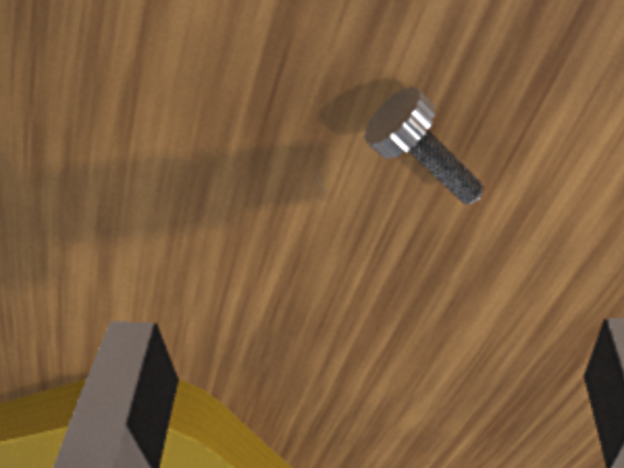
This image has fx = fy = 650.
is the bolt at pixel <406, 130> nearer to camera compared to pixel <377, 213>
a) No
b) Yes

b

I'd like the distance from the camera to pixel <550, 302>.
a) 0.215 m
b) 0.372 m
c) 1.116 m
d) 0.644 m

a

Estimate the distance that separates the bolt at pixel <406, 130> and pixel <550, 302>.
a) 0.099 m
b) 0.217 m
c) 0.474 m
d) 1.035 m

a

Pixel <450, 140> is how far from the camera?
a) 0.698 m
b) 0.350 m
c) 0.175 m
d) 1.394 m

c

